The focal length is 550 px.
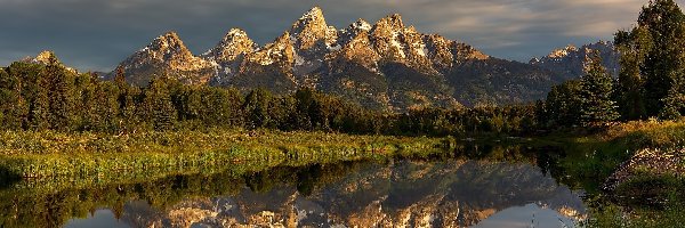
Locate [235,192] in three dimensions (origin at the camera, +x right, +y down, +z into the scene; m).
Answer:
(-10.41, 7.63, 54.06)

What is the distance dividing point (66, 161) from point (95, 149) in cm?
1035

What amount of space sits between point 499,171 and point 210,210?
1611 inches

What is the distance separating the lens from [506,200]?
49.2 m

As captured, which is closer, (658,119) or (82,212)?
(82,212)

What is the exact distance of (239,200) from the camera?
165 feet

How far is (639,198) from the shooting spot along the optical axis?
3145 centimetres

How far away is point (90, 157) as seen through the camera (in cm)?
6744

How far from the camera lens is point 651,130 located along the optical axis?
55.4 metres

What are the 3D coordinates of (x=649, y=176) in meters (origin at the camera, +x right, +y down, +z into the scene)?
(18.30, 3.71, 33.09)

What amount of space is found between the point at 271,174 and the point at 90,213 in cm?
2672

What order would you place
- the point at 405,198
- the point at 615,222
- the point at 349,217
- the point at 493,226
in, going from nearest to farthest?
1. the point at 615,222
2. the point at 493,226
3. the point at 349,217
4. the point at 405,198

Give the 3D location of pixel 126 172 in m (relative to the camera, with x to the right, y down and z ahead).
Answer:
(-26.39, 7.17, 67.62)

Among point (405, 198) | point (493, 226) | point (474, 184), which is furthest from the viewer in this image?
point (474, 184)

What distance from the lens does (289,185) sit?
2323 inches

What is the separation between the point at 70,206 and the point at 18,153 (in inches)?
1087

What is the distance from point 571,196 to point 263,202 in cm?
2548

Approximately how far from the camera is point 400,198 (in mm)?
50875

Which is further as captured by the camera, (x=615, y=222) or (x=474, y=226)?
(x=474, y=226)

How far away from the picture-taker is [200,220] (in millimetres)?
39844

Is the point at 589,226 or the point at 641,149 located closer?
the point at 589,226

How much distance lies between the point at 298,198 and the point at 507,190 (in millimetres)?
21026

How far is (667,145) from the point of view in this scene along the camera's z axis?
44625 millimetres
